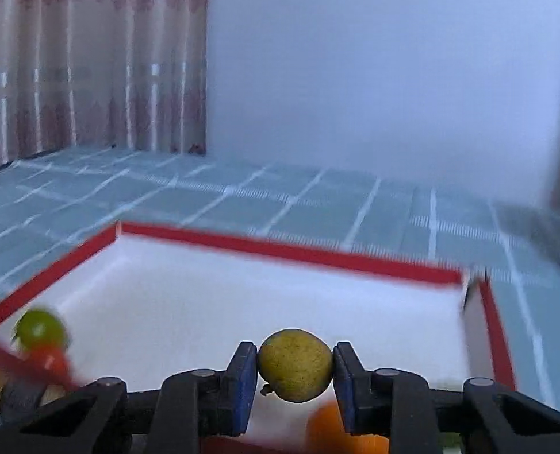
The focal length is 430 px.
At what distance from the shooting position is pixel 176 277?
0.35m

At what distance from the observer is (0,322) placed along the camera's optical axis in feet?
0.79

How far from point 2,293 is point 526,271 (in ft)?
1.64

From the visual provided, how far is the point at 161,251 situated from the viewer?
0.37m

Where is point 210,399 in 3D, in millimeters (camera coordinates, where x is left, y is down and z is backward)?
(16, 40, -93)

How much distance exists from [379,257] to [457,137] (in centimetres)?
80.3

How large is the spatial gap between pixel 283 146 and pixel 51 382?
1147 mm

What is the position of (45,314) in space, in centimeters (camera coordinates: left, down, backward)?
(14.9, 5.4, -24.0)

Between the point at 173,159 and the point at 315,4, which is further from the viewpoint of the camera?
the point at 315,4

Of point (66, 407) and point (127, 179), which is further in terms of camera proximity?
point (127, 179)

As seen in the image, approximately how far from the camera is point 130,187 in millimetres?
570

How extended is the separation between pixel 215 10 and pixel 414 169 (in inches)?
32.37

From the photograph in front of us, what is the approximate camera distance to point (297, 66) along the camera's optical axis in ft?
3.89

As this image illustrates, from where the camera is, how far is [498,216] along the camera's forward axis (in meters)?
0.55

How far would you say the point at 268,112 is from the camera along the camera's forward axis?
4.214 ft

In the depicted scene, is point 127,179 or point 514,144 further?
point 514,144

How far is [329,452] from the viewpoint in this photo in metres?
0.16

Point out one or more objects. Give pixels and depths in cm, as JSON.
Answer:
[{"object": "red box", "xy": [495, 327], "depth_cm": 24.8}, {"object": "small yellow-green fruit", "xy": [295, 365], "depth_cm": 12.4}]
